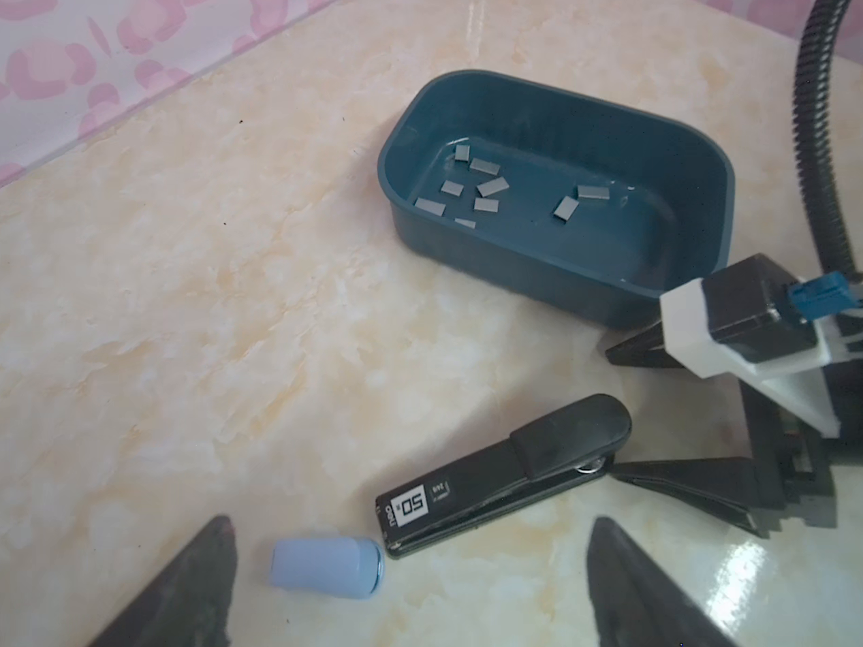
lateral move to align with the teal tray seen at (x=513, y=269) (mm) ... right 78
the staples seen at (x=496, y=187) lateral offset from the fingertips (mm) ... right 83
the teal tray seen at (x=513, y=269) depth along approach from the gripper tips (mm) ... 226
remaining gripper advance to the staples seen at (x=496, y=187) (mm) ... 332
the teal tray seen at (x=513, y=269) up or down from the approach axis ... down
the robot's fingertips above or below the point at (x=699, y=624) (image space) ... above
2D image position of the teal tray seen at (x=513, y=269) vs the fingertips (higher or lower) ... higher
